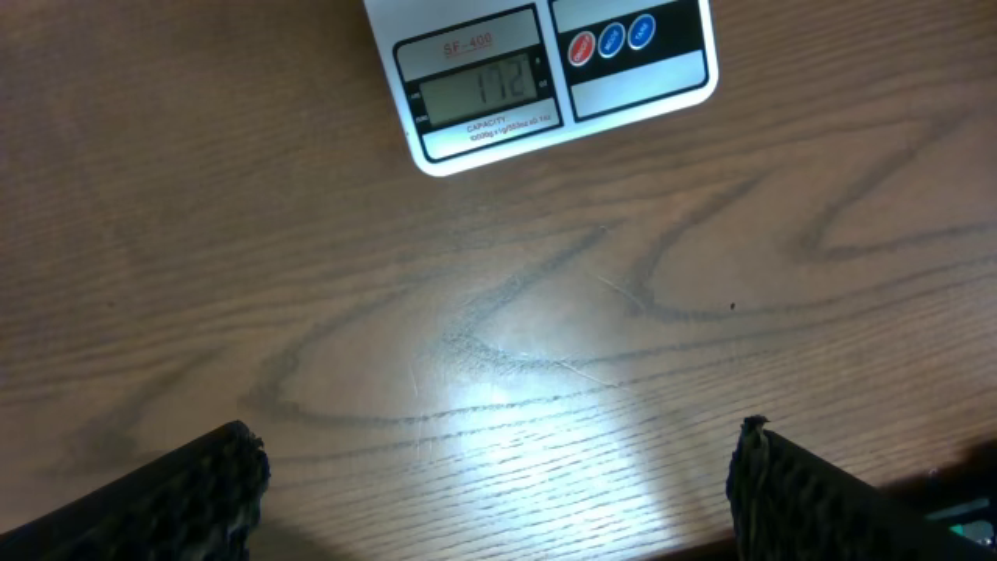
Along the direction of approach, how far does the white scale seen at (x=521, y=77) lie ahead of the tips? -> That'd be 0.181 m.
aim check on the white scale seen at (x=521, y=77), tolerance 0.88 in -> No.
